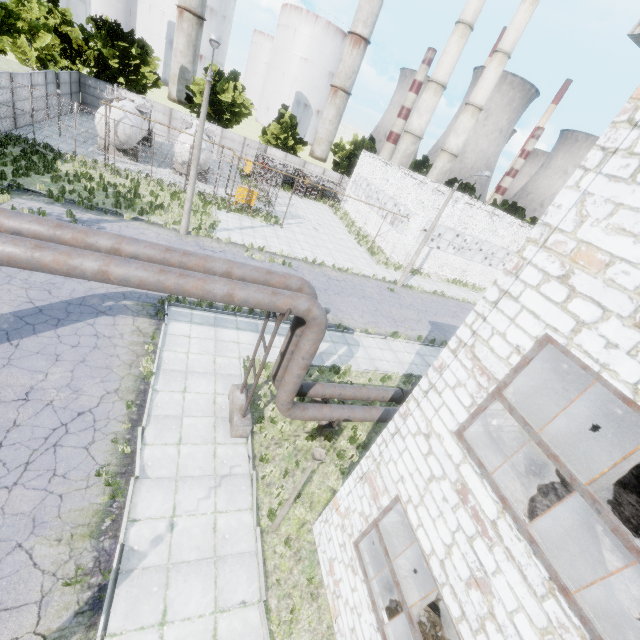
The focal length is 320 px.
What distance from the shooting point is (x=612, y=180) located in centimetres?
374

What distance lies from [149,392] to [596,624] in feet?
35.7

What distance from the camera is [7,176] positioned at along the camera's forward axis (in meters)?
18.3

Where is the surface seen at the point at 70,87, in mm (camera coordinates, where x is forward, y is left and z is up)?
(32844, 25608, 23863)

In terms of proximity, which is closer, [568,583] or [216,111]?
[568,583]

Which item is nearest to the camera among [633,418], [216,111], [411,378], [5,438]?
[5,438]

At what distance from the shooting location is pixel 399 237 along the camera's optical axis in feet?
107

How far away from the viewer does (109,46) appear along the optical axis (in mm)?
33375

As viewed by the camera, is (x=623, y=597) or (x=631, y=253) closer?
(x=631, y=253)

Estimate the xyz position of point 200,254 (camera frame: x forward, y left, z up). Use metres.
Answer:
(7.75, 2.90, 1.59)

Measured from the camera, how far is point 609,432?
9602 millimetres

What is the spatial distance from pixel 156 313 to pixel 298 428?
763 cm

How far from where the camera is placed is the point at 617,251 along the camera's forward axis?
11.8ft

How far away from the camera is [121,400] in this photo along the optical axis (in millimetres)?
9828

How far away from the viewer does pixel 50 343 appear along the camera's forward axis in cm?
1052

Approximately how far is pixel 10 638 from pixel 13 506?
94.6 inches

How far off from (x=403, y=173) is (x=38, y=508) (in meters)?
36.4

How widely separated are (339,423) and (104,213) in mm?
18162

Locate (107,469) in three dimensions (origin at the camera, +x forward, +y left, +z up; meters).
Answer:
(8.17, 5.43, -3.82)

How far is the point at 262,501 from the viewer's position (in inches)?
352

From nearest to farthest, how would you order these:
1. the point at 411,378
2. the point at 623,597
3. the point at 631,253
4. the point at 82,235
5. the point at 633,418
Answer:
the point at 631,253
the point at 623,597
the point at 82,235
the point at 633,418
the point at 411,378

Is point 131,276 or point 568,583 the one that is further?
point 131,276

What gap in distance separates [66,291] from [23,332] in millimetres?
2724
